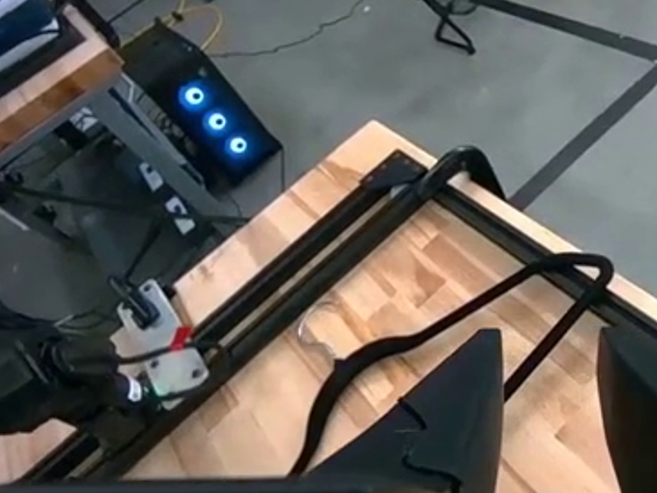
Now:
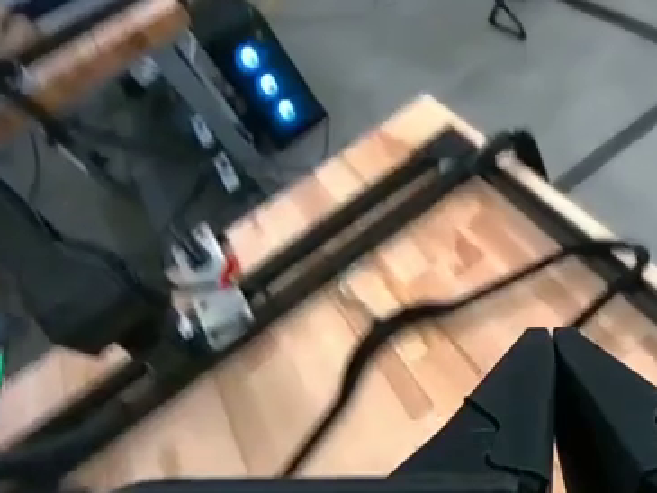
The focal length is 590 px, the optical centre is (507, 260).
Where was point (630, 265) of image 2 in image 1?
[594, 277]
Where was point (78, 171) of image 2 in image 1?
[20, 230]
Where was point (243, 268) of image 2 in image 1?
[196, 322]
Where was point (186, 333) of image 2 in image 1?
[137, 399]
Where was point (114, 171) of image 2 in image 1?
[62, 225]
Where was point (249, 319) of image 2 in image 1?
[204, 376]
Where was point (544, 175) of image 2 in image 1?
[499, 192]
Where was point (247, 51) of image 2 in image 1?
[191, 90]
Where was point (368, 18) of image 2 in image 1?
[313, 46]
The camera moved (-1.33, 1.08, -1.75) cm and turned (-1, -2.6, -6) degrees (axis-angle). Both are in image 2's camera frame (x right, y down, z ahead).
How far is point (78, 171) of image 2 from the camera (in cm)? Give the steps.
Same point in image 1: (20, 230)
Lens distortion: too large to triangulate
Estimated depth ≈ 237.5 cm
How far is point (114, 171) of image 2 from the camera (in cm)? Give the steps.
Same point in image 1: (62, 225)
Lens distortion: small
Without the rotation = (62, 225) rotated by (1, 2.6, 6) degrees = (108, 172)
Disparity in x = 108 - 114 = -6 px, too small to triangulate
Estimated depth ≈ 229.9 cm
